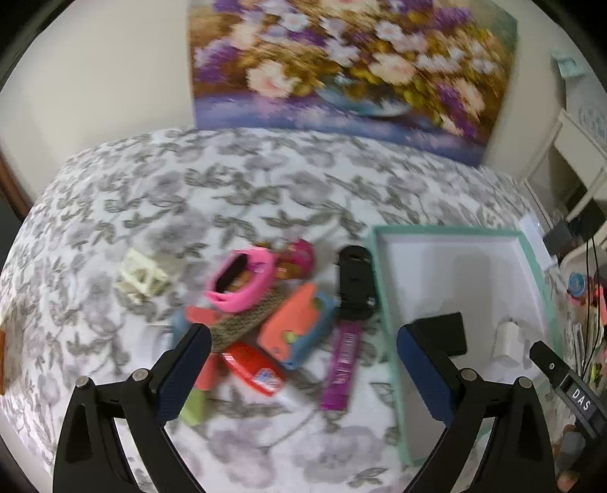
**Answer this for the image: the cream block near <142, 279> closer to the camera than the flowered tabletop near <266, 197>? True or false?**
true

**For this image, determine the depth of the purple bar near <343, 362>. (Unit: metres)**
around 0.178 metres

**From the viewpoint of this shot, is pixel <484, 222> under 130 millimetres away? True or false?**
false

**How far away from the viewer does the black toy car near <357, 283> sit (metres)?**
around 0.202 metres

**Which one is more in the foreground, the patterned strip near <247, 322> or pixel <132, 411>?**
pixel <132, 411>

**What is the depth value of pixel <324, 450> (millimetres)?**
around 147 millimetres

